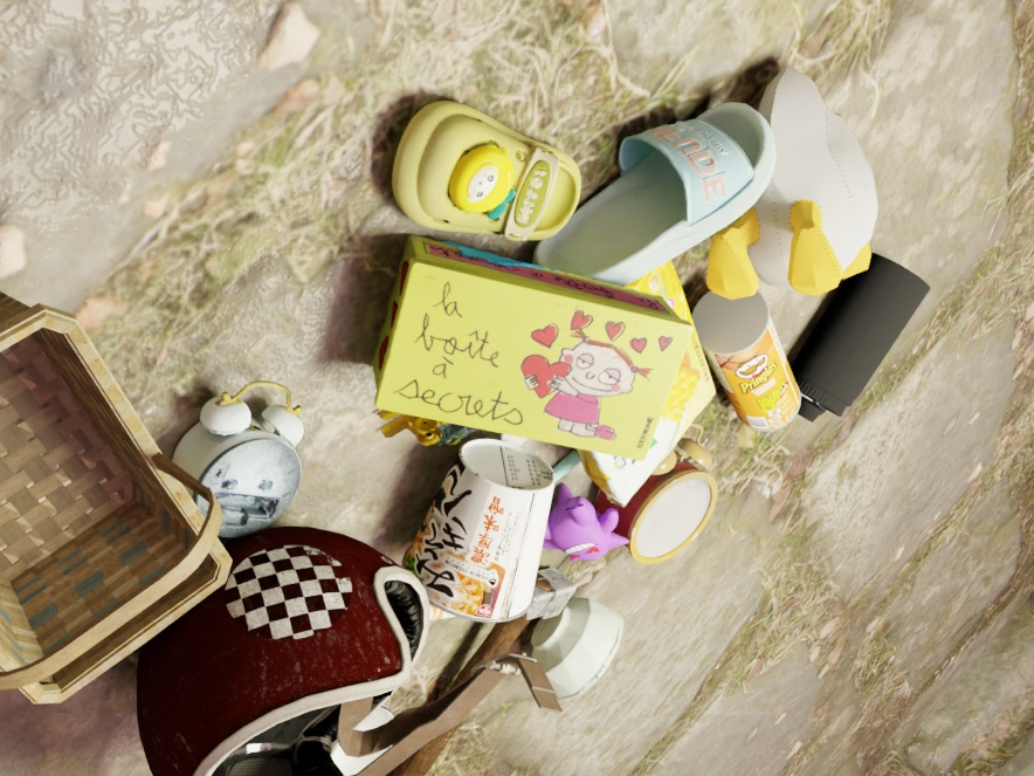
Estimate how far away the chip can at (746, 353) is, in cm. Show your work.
Opposite edges: (711, 291), (765, 431)
True size parallel to the image plane: about 15.5 cm
Size in pixels = sqrt((765 - 711)^2 + (431 - 291)^2) = 150 px
Focal length: about 1070 px
Depth = focal length * true size / size in pixels = 1070 * 15.5 / 150 = 110.6 cm
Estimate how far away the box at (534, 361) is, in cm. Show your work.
Opposite edges: (384, 319), (668, 396)
True size parallel to the image plane: about 22.5 cm
Size in pixels = sqrt((668 - 384)^2 + (396 - 319)^2) = 294 px
Depth = focal length * true size / size in pixels = 1070 * 22.5 / 294 = 81.9 cm
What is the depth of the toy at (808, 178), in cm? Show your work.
Opposite edges: (803, 74), (726, 298)
True size parallel to the image plane: about 22.4 cm
Size in pixels = sqrt((803 - 726)^2 + (298 - 74)^2) = 237 px
Depth = focal length * true size / size in pixels = 1070 * 22.4 / 237 = 101.1 cm
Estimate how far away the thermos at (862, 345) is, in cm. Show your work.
Opposite edges: (899, 264), (800, 414)
True size parallel to the image plane: about 21.1 cm
Size in pixels = sqrt((899 - 800)^2 + (414 - 264)^2) = 180 px
Depth = focal length * true size / size in pixels = 1070 * 21.1 / 180 = 125.4 cm
